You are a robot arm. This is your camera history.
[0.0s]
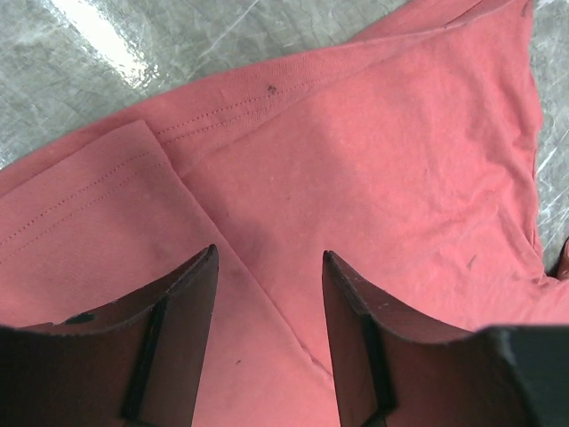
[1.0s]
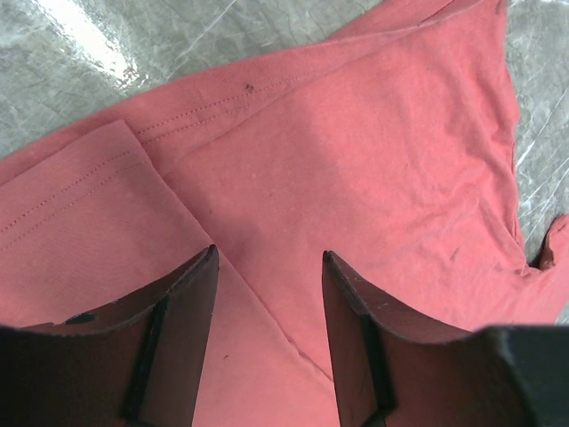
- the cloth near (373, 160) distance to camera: 245 mm.
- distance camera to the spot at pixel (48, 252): 160 mm.
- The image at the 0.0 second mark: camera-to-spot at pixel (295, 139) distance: 197 mm.
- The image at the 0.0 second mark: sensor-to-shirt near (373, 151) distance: 228 mm.
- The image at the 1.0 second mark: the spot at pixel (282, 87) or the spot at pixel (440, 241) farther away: The spot at pixel (440, 241).
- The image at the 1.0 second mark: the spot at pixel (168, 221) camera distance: 183 mm.
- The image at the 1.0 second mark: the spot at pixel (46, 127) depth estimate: 147 mm.
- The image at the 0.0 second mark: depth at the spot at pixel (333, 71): 189 mm.
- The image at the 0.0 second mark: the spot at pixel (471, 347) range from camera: 38 mm.
